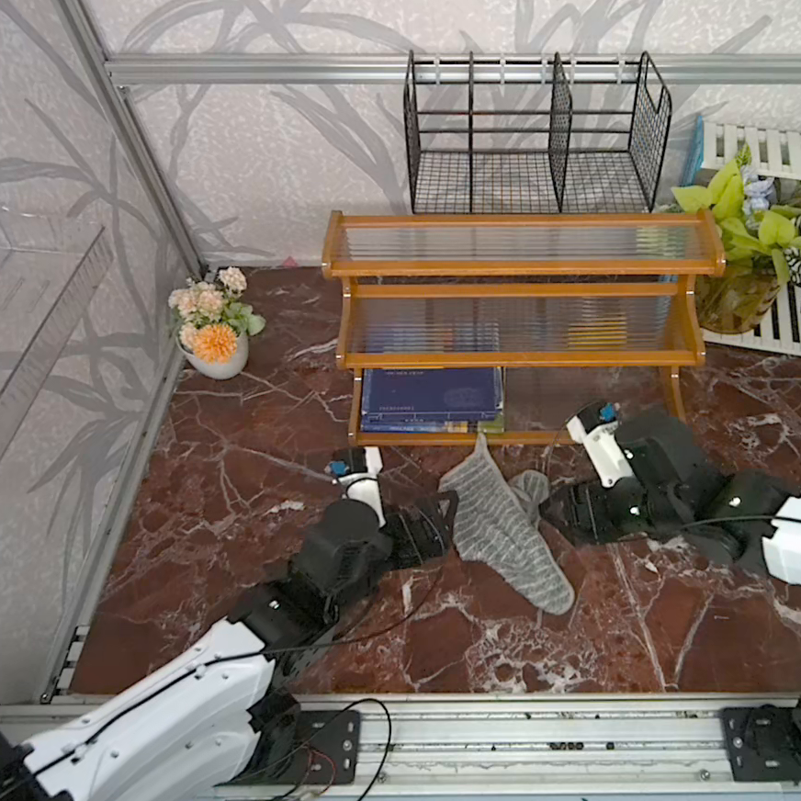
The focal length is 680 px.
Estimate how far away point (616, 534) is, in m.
0.720
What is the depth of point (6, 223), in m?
0.781
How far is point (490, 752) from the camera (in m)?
0.762
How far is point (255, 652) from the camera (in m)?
0.574
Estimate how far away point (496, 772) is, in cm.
74.0
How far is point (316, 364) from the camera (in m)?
1.092
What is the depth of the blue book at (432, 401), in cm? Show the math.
Real size ≈ 21.6 cm
Opposite edges: (359, 401), (505, 401)
Apparent size = 505 - 359 = 146 px
Depth = focal length * real size / apparent size = 680 * 21.6 / 146 = 100.6 cm
